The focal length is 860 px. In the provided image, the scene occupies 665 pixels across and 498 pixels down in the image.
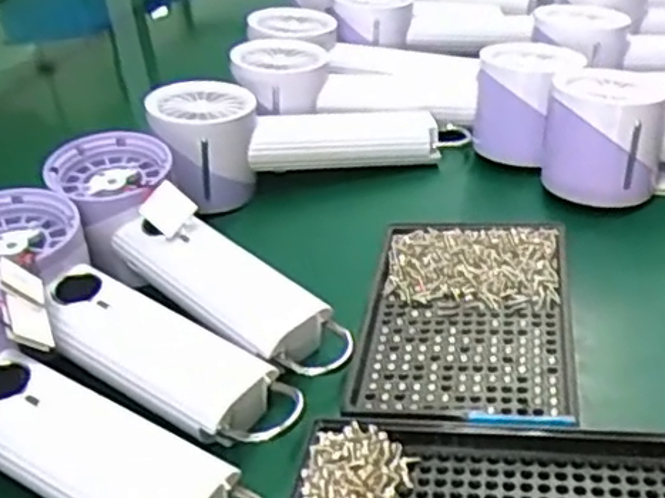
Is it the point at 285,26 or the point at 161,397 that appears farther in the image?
the point at 285,26

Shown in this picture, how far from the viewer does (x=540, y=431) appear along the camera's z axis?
1.017 feet

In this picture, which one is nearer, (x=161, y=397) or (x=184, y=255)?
(x=161, y=397)

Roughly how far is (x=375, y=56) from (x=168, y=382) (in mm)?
348

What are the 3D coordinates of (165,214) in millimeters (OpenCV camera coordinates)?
(-80, -17, 419)

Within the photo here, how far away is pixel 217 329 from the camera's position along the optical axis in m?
0.385

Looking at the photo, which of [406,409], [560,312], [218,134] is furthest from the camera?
[218,134]

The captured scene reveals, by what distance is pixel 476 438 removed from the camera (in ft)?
1.039

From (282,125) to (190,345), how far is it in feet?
0.642

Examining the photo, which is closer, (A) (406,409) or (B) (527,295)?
(A) (406,409)

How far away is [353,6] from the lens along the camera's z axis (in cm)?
65.0

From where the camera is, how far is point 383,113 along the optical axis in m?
0.550

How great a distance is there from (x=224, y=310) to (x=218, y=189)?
129mm

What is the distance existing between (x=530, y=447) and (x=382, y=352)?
0.270ft

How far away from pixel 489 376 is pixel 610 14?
34.2 centimetres

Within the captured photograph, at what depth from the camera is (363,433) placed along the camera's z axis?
0.319 meters

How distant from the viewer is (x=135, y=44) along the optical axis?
4.841ft

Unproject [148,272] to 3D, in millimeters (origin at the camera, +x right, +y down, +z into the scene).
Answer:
(-88, 11, 417)

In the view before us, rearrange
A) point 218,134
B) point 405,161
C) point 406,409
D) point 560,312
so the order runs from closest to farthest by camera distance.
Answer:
point 406,409
point 560,312
point 218,134
point 405,161

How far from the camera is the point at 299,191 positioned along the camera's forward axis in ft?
1.736

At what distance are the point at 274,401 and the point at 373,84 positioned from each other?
286 mm

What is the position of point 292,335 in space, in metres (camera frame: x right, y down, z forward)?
(-0.017, 0.037, 0.377)

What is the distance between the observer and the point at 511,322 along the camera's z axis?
37.8 cm
